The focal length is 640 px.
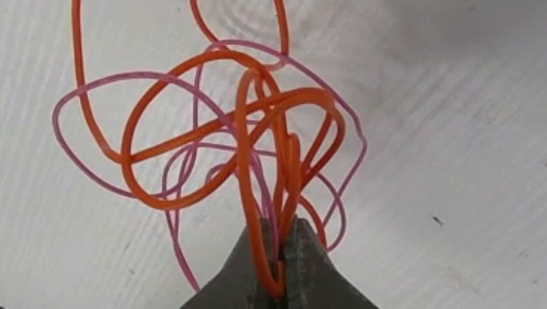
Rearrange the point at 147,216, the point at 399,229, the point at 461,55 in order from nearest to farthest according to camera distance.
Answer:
the point at 461,55 → the point at 399,229 → the point at 147,216

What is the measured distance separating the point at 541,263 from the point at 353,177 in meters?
0.064

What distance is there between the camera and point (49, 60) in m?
0.215

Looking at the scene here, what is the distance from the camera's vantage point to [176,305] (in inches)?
10.43

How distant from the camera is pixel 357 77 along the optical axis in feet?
0.597

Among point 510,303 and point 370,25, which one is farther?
point 510,303

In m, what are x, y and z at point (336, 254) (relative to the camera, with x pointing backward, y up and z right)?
(-0.221, -0.035, 0.022)

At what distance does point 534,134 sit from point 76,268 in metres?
0.191

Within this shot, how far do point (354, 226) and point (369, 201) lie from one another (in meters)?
0.012

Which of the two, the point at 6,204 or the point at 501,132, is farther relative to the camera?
the point at 6,204

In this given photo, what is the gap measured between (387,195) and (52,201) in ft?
0.437

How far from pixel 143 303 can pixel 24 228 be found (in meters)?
0.059

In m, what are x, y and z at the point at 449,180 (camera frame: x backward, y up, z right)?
(-0.190, -0.008, 0.053)

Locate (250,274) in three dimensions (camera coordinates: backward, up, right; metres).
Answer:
(-0.106, -0.020, -0.004)

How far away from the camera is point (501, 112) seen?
0.173 metres

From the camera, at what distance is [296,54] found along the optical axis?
18.4cm

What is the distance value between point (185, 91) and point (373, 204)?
7.0 cm

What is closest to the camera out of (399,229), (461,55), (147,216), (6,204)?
(461,55)

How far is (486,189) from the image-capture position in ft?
0.617

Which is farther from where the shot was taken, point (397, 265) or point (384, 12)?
point (397, 265)

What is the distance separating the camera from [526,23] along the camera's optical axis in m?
0.159

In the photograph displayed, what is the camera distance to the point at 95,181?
0.787ft

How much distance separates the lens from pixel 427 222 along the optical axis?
0.201 metres
